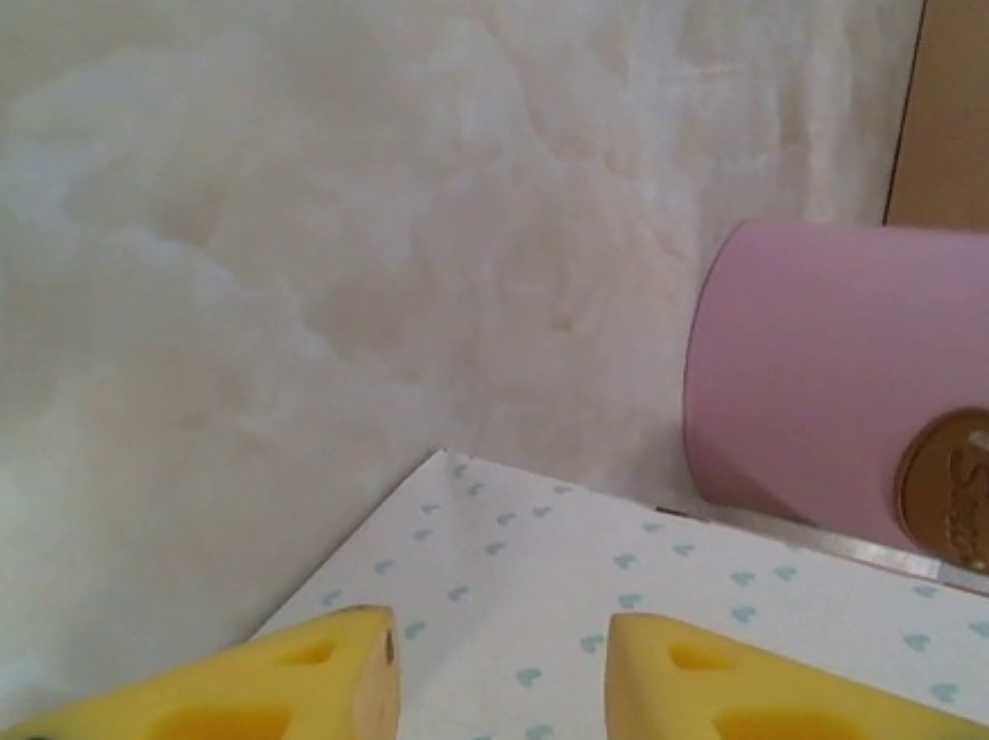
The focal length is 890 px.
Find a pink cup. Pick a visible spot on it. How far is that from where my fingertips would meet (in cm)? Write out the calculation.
Where the fingertips would meet: pixel (503, 653), depth ≈ 9.4 cm
Pink cup: pixel (840, 338), depth ≈ 25.8 cm
Ahead = object depth - fingertip depth = 25.8 - 9.4 = 16.4 cm
Right of the fingertips ≈ 9.9 cm
Down from the fingertips ≈ -3.2 cm
Total distance = √(ahead² + right² + down²) = √(16.4² + 9.9² + (-3.2)²) = 19.4 cm
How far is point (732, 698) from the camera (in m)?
0.071
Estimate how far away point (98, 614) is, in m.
0.132
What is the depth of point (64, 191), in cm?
12.1
